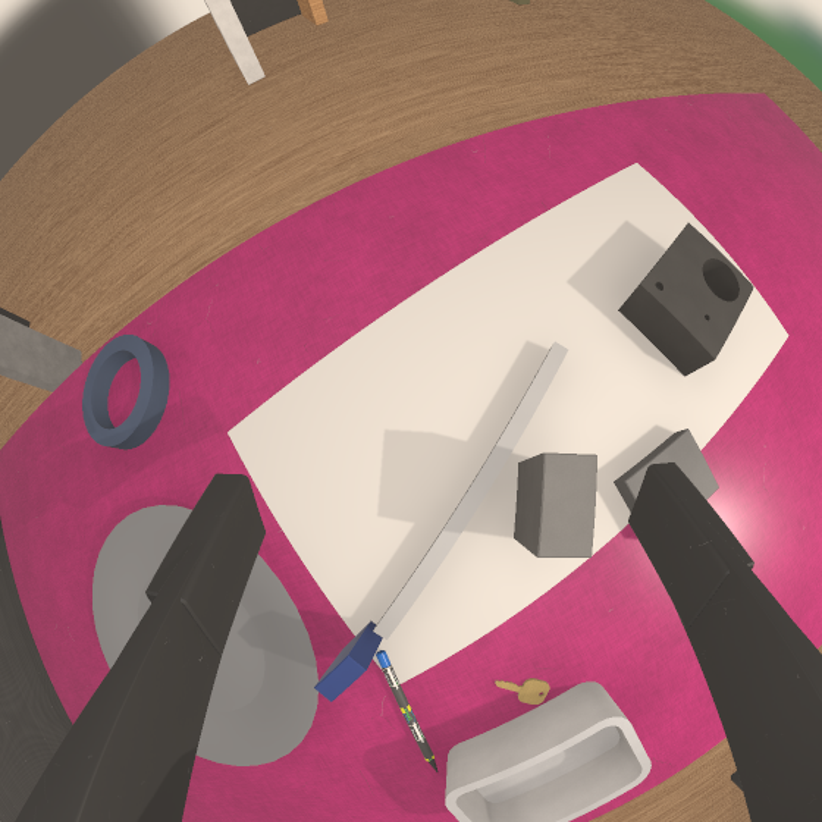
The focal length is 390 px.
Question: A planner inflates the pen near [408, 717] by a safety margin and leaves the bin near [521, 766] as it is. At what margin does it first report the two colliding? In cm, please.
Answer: ~0.9 centimetres

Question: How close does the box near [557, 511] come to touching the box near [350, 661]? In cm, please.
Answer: ~11.5 centimetres

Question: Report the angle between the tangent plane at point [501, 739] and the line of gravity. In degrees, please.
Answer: ~0°

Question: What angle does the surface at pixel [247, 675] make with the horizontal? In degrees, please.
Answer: ~0°

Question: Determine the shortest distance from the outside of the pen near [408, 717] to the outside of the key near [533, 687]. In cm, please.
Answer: ~6.6 centimetres

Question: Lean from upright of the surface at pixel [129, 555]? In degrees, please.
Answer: ~70°

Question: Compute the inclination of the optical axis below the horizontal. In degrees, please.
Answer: ~77°

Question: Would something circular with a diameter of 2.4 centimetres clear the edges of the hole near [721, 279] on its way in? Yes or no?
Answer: yes

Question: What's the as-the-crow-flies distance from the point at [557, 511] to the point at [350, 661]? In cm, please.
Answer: ~14.2 centimetres

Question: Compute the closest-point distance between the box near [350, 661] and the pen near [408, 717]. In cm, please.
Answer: ~0.6 centimetres

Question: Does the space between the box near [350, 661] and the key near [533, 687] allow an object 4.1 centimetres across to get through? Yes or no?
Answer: yes

